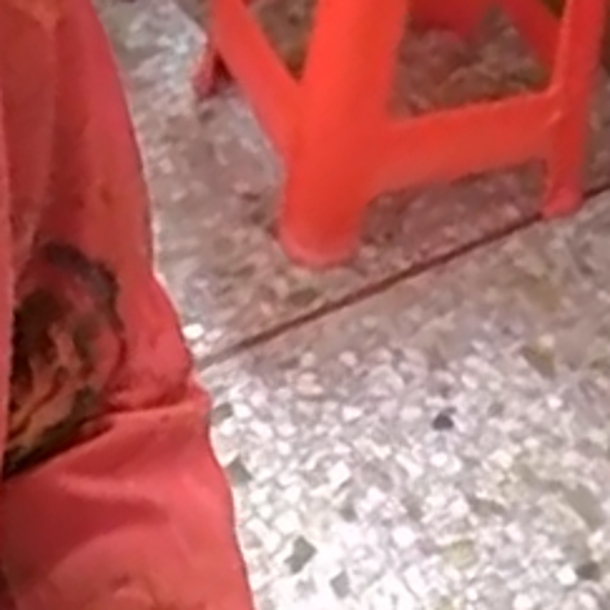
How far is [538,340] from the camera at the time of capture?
142.4cm

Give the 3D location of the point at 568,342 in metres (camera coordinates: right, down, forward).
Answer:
(0.263, 0.038, 1.421)

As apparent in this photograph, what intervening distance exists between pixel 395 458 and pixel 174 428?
936 mm

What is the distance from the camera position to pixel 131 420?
15.02 inches

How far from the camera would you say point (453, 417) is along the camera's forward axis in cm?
134.7

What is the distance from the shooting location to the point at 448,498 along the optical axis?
4.217 feet

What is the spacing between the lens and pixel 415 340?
4.591 feet

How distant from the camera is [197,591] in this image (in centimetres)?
35.9

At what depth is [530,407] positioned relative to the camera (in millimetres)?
1357

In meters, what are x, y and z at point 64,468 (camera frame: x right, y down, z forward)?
(-0.062, 0.042, 0.365)

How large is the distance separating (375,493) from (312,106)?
0.386 m

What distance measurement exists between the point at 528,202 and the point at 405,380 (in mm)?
265

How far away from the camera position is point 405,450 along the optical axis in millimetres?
1316

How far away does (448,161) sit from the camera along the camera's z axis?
59.16 inches

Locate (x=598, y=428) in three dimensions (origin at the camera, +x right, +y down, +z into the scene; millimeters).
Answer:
(280, 118, 1357)
